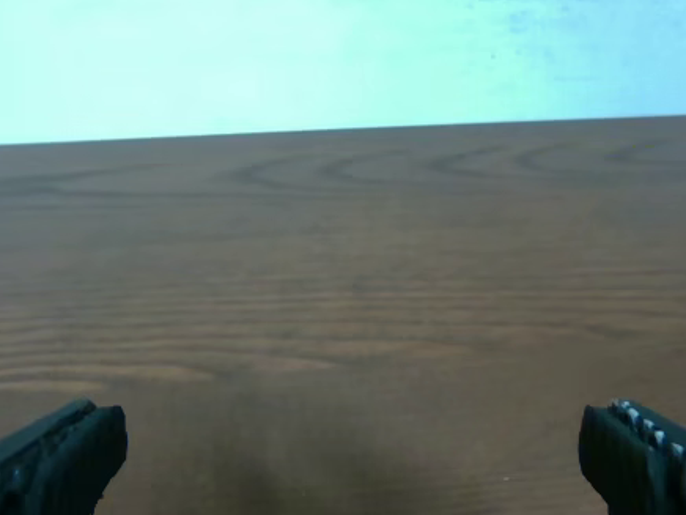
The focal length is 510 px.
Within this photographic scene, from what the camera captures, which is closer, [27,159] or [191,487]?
[191,487]

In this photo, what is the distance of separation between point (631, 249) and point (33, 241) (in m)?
0.480

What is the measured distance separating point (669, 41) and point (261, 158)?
1.612 feet

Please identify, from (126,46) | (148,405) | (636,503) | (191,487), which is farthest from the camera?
(126,46)

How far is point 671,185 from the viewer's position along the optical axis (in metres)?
0.488

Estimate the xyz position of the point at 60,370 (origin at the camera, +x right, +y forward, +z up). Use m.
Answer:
(-0.168, 0.308, -0.067)

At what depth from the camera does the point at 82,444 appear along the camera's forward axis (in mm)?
84

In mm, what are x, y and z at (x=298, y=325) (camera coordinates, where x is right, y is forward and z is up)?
(-29, 337, -44)

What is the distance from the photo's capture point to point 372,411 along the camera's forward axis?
284mm

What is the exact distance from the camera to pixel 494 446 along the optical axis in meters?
0.265

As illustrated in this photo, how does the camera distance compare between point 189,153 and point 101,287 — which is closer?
point 101,287

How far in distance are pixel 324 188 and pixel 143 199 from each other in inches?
6.47

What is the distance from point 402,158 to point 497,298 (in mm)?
223

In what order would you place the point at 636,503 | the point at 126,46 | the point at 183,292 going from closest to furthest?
the point at 636,503, the point at 183,292, the point at 126,46

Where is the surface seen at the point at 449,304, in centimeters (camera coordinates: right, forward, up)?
(7.3, 35.2, -3.3)

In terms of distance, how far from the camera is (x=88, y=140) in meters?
0.565

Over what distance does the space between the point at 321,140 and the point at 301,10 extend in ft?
0.438

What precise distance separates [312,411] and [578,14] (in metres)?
0.517

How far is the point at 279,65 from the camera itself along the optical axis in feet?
1.773

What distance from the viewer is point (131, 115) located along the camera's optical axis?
0.555m

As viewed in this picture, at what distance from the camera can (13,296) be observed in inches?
14.17

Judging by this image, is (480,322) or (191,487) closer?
(191,487)

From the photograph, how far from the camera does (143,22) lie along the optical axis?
0.502m
